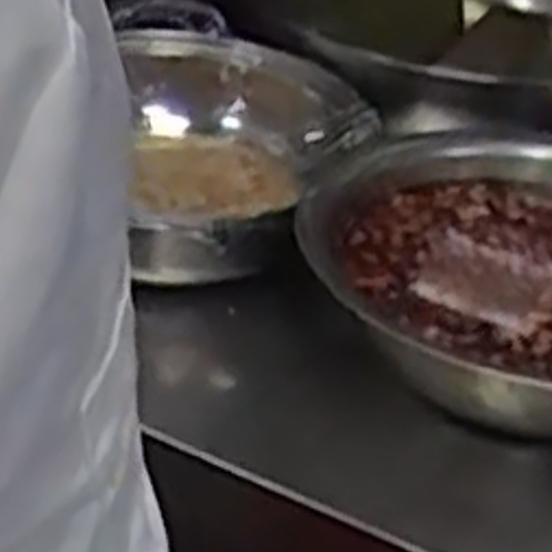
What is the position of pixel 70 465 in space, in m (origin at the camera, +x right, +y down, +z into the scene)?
(-0.046, 0.042, 0.289)

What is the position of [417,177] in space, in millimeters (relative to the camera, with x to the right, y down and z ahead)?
(87, -60, 824)

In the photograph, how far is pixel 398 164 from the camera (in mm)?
823

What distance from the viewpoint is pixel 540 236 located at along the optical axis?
31.49 inches

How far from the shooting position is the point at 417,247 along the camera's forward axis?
76.3 cm

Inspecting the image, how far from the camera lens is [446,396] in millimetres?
722

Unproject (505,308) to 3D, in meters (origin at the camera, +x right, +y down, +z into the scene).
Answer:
(0.124, 0.018, 0.721)

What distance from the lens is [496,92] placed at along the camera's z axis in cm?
90.5

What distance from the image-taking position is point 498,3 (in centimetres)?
106.1

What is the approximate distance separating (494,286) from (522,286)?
0.055ft

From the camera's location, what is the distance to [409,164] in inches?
32.32

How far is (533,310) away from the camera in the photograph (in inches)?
28.55

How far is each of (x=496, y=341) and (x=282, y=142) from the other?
0.243 meters

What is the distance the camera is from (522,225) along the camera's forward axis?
0.805 m

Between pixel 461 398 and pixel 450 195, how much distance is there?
0.157 m
